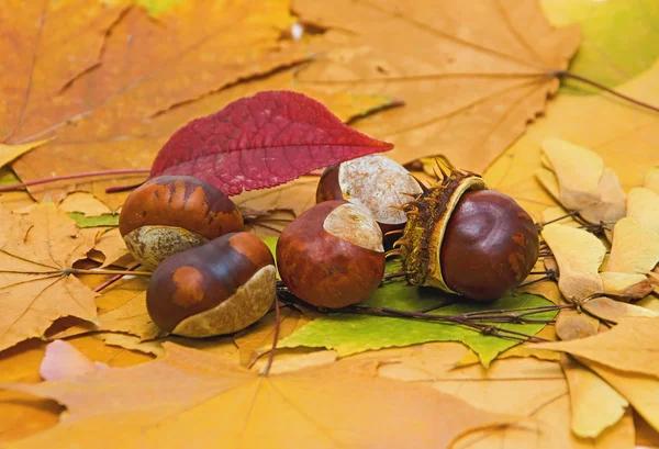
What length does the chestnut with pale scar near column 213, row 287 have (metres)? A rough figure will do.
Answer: Roughly 0.04 metres.
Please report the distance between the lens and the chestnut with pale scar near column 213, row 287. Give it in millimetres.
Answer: Roughly 294 millimetres.
